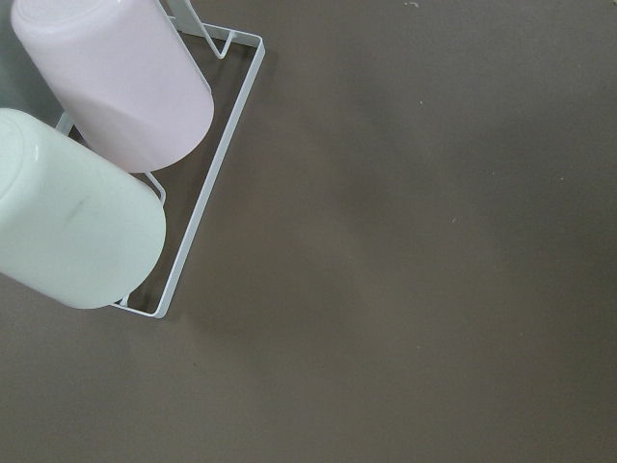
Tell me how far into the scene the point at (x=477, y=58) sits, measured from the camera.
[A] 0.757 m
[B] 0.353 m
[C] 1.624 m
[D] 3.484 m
[B]
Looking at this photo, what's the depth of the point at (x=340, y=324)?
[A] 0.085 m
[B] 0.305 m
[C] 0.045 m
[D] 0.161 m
[B]
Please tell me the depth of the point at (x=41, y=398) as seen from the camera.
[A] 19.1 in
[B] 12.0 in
[B]
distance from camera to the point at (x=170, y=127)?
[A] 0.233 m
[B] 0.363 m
[A]
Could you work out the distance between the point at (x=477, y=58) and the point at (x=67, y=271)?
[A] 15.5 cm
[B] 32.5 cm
[B]
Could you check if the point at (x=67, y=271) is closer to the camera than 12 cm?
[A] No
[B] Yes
[A]
